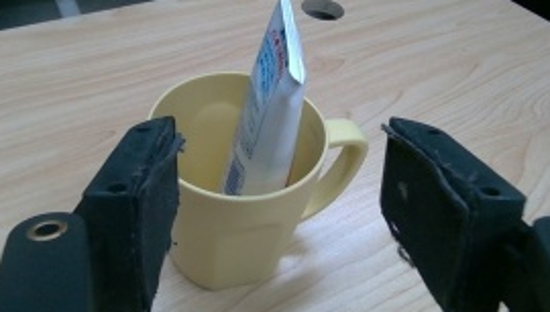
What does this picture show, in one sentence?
A gripper is positioned around a yellow mug that holds a white tube, on a wood-grain table.

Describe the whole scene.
A pale yellow mug with its handle on the right sits on a light wood-grain table. A white tube with blue printing leans inside it, with its flat end sticking up. Two dark gripper fingers reach in from the left and right sides of the view.

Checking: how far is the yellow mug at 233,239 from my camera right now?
Looks like 8.3 in.

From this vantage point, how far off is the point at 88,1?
The camera is 63.9 in from the point at 88,1.

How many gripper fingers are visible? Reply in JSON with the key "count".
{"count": 2}

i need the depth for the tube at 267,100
6.7 in from the camera.

